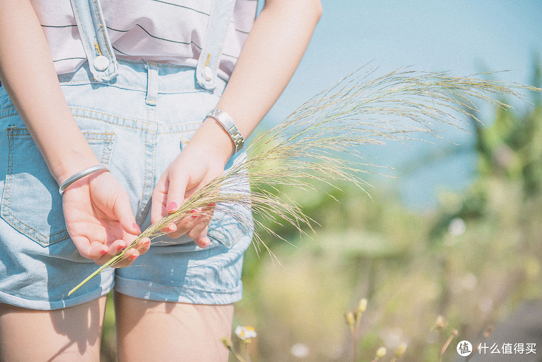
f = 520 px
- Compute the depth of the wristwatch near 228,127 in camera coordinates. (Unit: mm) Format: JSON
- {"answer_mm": 636}
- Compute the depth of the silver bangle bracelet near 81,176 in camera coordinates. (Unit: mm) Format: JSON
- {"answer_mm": 562}
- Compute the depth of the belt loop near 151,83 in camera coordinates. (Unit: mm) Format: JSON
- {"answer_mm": 639}
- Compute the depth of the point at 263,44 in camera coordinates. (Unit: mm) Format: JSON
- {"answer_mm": 669}
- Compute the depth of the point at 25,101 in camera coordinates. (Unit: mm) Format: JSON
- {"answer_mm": 567}
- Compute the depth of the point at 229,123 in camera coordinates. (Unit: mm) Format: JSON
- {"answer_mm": 636}
